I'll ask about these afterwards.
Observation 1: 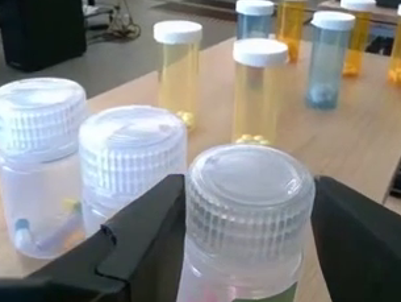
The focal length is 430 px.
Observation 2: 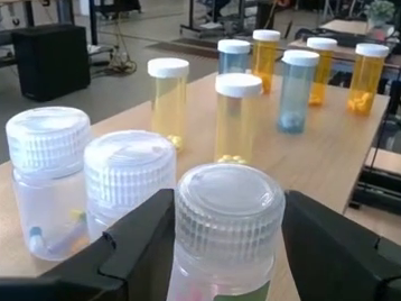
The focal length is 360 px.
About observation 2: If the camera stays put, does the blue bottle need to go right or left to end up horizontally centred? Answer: left
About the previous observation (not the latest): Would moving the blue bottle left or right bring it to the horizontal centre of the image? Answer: left
